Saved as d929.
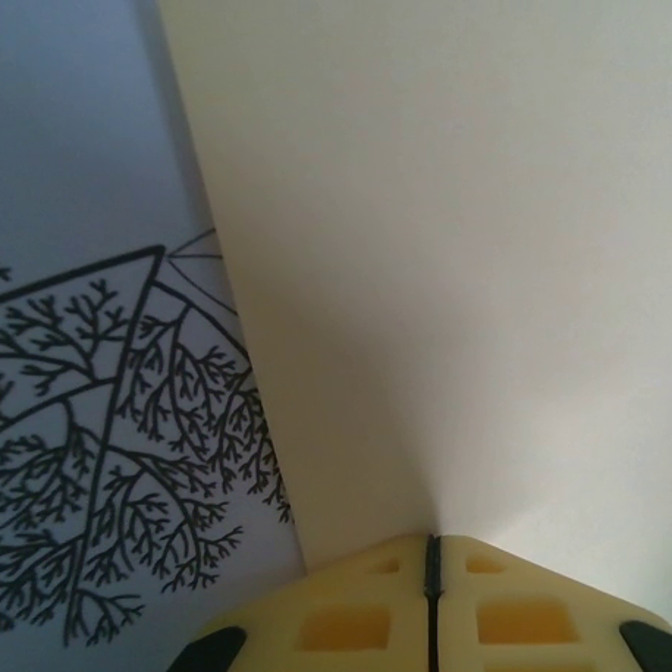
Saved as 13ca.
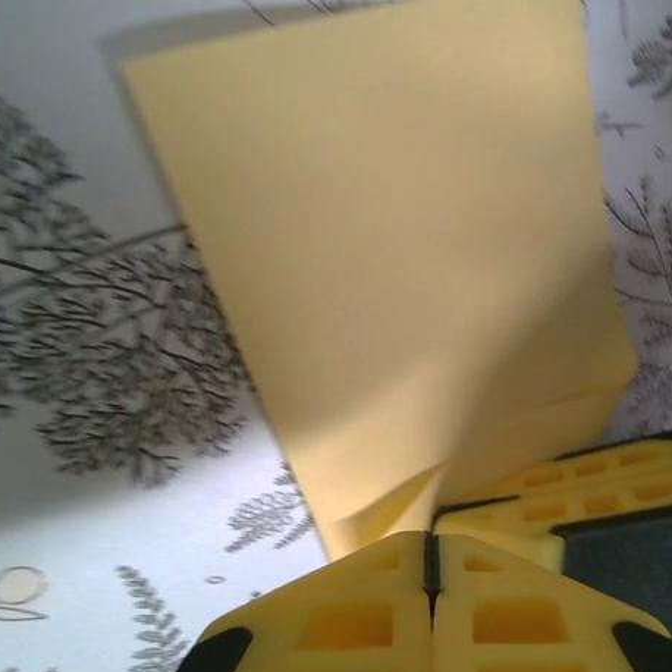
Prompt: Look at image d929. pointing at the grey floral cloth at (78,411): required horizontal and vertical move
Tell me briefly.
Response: 3.7 cm to the left and 4.0 cm up, then it's aligned.

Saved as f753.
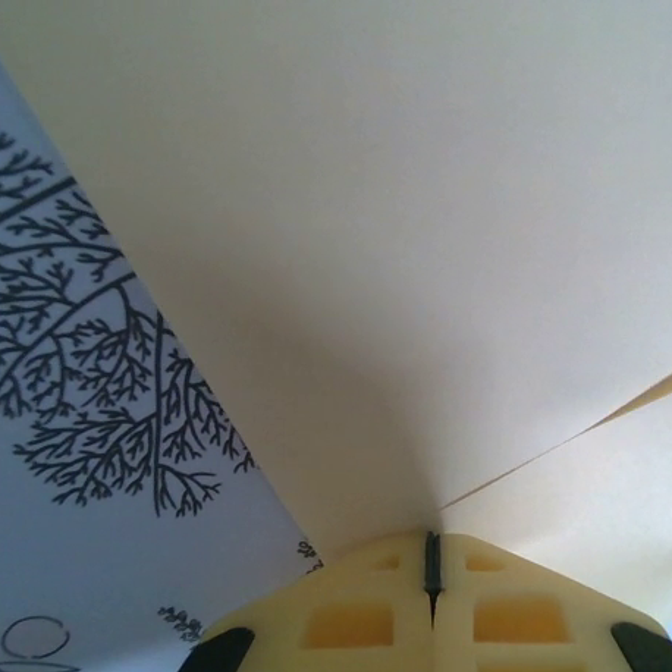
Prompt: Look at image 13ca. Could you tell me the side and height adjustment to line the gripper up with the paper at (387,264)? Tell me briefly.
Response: Shift 0.9 cm to the left and 3.6 cm up.

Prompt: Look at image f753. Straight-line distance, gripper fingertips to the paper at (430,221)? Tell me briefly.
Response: 5.5 cm from the fingertips.

